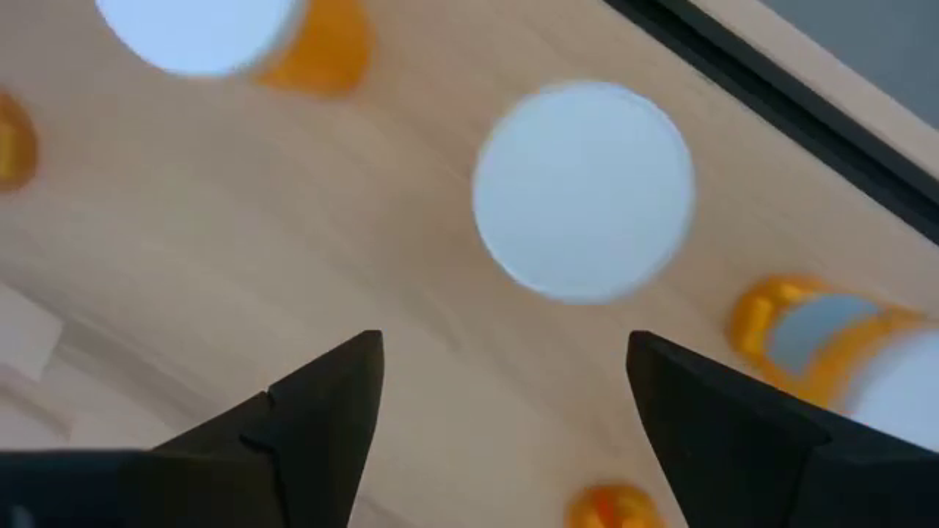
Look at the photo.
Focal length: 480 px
Query: What's the horizontal offset of the round white cap @ (891, 402) from the tool tip in this view? Measure in cm. Just the number. Positive means right.
Result: 8.7
Query: How far in front of the end effector tip, along its axis, is the bottle @ (839, 346)? Measure in cm. Just the number.
Result: 0.9
Query: The bottle @ (839, 346) — left of the gripper or not?
Result: No.
